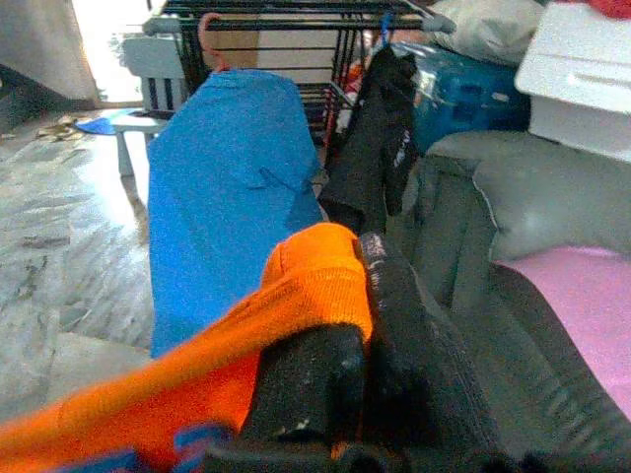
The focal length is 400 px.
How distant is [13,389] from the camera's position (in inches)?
39.37

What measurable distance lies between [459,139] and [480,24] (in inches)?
13.55

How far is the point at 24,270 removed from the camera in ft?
4.542

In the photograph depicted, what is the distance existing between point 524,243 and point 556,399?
0.278 m

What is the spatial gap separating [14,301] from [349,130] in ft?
3.951

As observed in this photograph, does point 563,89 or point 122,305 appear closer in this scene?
point 563,89

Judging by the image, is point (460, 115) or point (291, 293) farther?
point (460, 115)

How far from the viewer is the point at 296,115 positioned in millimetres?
865

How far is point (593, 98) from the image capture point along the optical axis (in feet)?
2.796

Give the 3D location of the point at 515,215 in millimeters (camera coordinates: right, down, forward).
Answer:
(385, -28, 774)

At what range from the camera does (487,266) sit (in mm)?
864

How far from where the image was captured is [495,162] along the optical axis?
2.858 feet

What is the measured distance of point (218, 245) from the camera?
0.733 metres

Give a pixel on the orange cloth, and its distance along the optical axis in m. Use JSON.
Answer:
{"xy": [316, 276], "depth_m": 0.066}

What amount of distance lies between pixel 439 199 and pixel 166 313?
2.466ft

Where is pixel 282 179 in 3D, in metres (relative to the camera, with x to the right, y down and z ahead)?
(-0.073, -0.107, 0.856)

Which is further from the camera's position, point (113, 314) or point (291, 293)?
point (113, 314)

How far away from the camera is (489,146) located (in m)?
0.946
